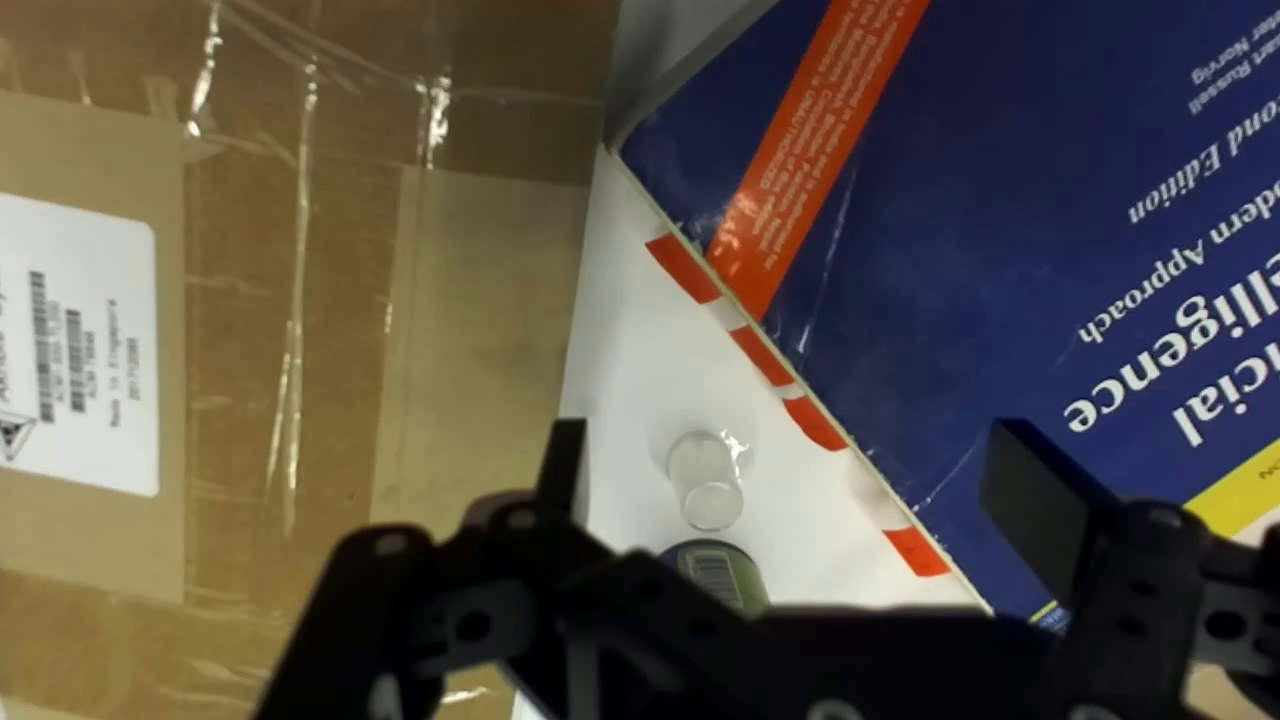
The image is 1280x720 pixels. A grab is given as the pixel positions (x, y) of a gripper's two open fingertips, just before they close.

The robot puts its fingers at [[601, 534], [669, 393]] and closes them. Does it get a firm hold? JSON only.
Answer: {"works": false, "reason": "misses"}

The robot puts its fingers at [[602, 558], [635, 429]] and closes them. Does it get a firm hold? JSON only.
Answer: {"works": false, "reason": "misses"}

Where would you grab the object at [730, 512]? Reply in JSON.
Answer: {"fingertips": [[700, 546], [713, 422]]}

